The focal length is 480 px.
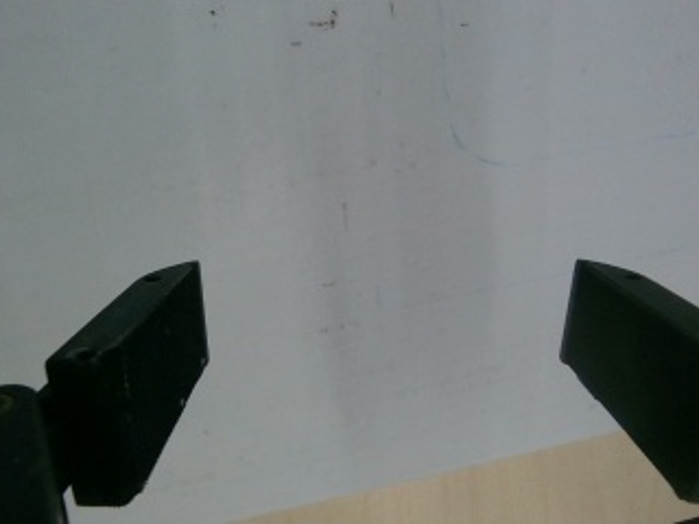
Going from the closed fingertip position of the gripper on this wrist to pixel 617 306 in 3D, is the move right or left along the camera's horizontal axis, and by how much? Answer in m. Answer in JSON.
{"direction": "right", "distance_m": 0.043}

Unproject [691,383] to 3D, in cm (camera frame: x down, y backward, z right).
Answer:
(1.9, -7.3, 5.3)

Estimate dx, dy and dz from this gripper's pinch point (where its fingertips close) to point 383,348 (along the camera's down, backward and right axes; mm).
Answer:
(45, -170, 13)

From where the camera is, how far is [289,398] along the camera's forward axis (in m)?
0.279

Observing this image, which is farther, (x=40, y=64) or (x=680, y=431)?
(x=40, y=64)

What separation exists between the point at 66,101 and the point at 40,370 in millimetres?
140

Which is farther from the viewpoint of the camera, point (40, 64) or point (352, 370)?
point (352, 370)

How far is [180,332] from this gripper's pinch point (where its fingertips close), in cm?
4.7

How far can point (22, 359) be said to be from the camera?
0.246 metres

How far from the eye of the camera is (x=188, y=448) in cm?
27.6

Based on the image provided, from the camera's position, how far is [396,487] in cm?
31.8

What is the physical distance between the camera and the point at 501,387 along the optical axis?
304mm

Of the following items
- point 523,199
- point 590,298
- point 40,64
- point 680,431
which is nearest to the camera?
point 680,431

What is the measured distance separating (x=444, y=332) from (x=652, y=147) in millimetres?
165

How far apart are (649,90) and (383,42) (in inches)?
6.27

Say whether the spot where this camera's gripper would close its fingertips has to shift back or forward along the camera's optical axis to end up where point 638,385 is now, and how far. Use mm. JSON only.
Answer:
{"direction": "back", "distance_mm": 28}

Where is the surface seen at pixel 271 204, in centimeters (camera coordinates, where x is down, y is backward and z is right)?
(-3.0, -24.9, -4.1)

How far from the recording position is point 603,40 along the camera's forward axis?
0.260 metres

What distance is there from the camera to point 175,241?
0.245 metres

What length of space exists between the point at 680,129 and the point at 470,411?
212mm

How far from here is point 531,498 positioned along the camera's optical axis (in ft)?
1.125

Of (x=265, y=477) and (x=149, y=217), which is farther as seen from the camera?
(x=265, y=477)

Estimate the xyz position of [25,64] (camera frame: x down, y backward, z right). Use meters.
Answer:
(-0.091, -0.213, -0.148)

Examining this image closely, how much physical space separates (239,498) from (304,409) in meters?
0.071

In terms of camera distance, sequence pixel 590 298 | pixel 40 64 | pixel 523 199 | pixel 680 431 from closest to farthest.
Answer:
pixel 680 431, pixel 590 298, pixel 40 64, pixel 523 199

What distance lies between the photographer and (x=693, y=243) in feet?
1.000

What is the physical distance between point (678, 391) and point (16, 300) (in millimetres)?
275
